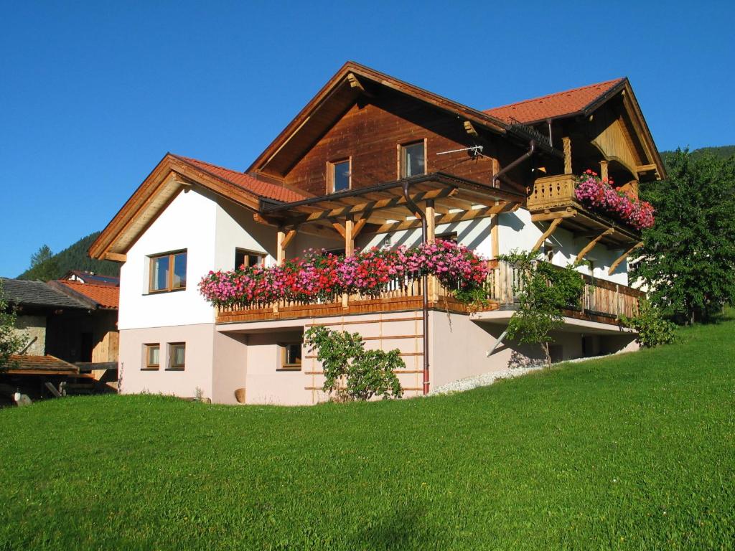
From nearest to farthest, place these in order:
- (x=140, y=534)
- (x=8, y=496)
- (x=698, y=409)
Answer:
1. (x=140, y=534)
2. (x=8, y=496)
3. (x=698, y=409)

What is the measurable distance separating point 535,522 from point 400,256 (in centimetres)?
1018

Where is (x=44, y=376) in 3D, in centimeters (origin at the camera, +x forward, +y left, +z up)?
(2298, 996, -311)

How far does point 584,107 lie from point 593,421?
446 inches

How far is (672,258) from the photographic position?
24.3m

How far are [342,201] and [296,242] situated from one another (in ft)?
12.8

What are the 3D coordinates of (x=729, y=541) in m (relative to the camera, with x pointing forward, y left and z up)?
(6.11, -2.96, -2.18)

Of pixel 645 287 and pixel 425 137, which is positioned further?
pixel 645 287

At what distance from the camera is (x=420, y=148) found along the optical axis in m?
20.7

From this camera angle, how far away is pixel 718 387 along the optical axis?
12.8m

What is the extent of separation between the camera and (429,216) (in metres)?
17.4

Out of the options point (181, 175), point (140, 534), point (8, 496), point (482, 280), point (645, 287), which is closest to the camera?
point (140, 534)

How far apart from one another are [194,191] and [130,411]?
7.88 metres

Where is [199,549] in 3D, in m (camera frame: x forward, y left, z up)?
(6.63, 1.49, -2.44)

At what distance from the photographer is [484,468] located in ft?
28.4

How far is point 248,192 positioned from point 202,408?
249 inches

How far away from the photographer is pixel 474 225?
19.4m

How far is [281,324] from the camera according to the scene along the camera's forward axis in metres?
19.0

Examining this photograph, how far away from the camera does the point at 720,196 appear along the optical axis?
24.5 meters

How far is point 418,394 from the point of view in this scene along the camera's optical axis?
16.1 meters

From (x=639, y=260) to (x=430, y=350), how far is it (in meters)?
13.1

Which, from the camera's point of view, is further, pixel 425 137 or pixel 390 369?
pixel 425 137

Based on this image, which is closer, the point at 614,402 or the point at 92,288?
the point at 614,402
